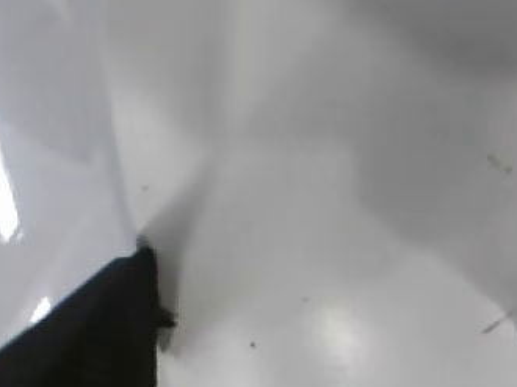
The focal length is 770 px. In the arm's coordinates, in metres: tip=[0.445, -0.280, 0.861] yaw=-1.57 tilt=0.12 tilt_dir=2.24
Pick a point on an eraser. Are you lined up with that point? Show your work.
Eraser: pixel (331, 187)
Going straight down, the gripper lands at: (361, 278)
Offset right in the image ≈ -0.005 m
Offset up in the image ≈ 0.015 m
Image right, in the arm's axes = (cos(yaw), sin(yaw)) = (cos(-1.57), sin(-1.57)) = (0.001, -1.000)
Image up, in the arm's axes = (-sin(yaw), cos(yaw)) = (1.000, 0.001)
Move = offset right × image right + offset up × image up = -0.005 × (0.001, -1.000) + 0.015 × (1.000, 0.001) = (0.015, 0.005) m
Goal = tip + move = (0.445, -0.280) + (0.015, 0.005) = (0.460, -0.275) m
Length of the move = √(0.015² + 0.005²) = 0.016 m
Lined up (within 0.02 m)? 0.016 < 0.02, so yes
